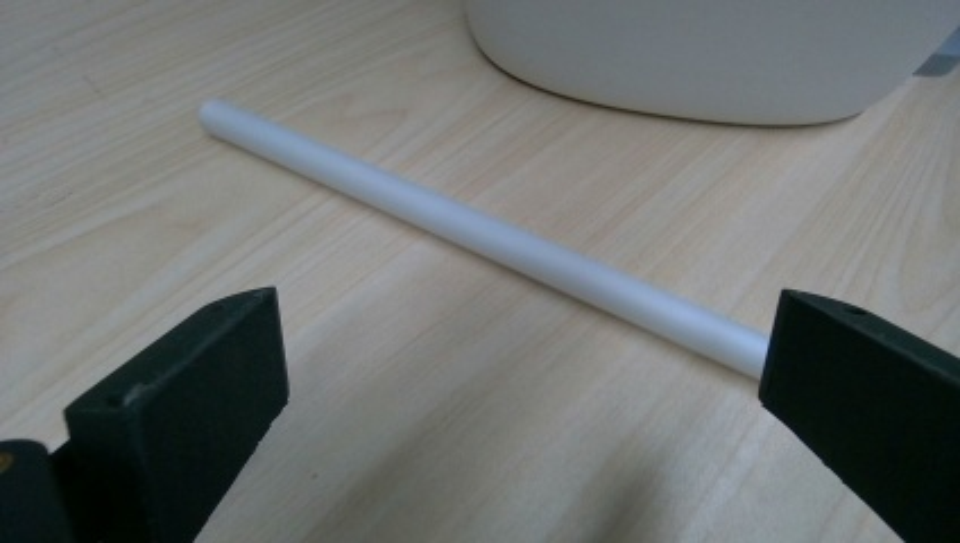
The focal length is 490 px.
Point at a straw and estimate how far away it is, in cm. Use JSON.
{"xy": [476, 234], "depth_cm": 14.8}
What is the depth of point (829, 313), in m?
0.073
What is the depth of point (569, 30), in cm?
16.5
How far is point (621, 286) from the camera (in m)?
0.139
